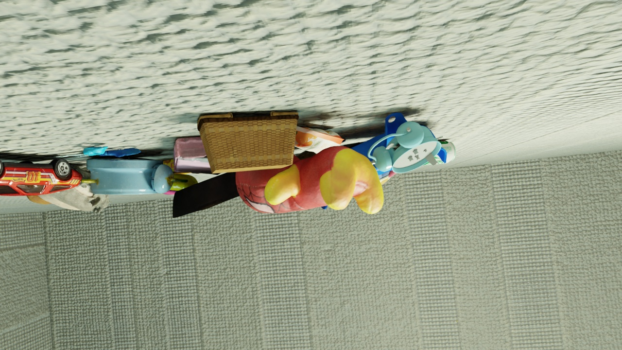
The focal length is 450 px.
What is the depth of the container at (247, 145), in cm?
52.3
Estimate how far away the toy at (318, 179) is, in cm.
61.8
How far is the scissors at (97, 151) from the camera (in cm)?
66.0
